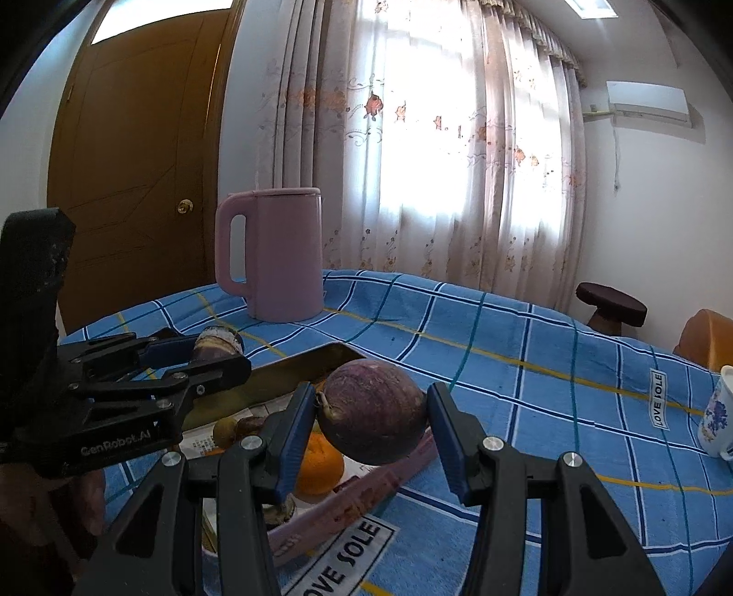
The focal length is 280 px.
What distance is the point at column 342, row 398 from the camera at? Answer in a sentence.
From the lens, the point at column 342, row 398 is about 10.6 cm away.

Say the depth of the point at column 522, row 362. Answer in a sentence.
Looking through the camera, the point at column 522, row 362 is about 33.1 cm away.

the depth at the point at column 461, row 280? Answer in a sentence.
From the viewpoint of this photo, the point at column 461, row 280 is 140.3 cm away.

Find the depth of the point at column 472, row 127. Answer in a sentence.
The point at column 472, row 127 is at a depth of 110.3 cm.

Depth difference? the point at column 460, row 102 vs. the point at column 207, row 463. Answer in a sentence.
From the camera, the point at column 460, row 102 is more distant than the point at column 207, row 463 by 96.1 cm.

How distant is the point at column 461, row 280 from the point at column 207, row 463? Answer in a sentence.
The 3D distance between the point at column 207, row 463 and the point at column 461, row 280 comes to 145.5 cm.

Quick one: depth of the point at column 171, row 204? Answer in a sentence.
The z-distance from the camera to the point at column 171, row 204 is 79.0 cm.

